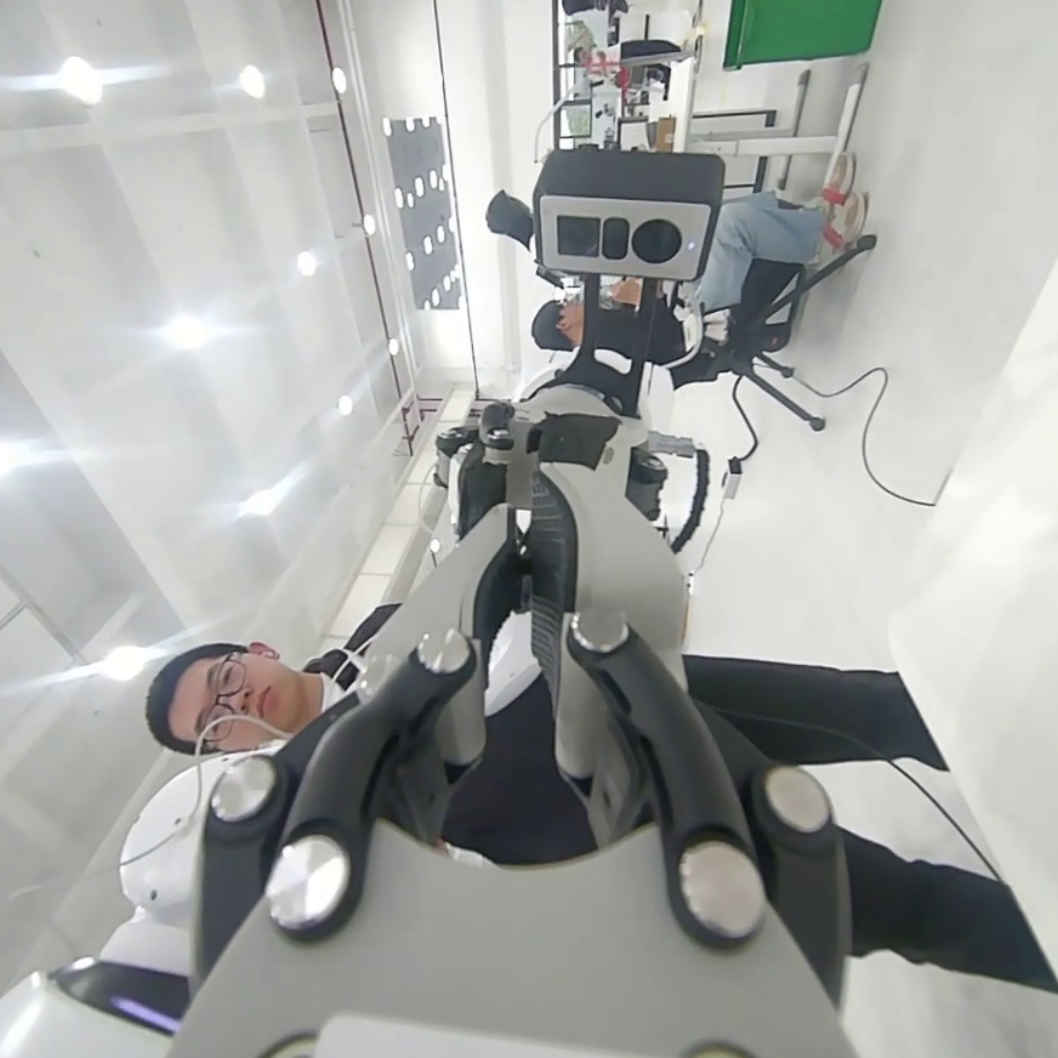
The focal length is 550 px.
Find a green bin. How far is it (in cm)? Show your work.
Pixel: (778, 20)
Endpoints: (730, 24), (875, 25)
Apparent span = √((875 - 730)² + (25 - 24)²) = 145 px
Real span ≈ 49.1 cm
Depth = focal length × real span / apparent span = 550 × 49.1 / 145 = 186.2 cm
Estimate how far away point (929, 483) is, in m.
1.502
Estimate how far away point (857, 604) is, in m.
1.850
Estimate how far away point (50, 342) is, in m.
3.415
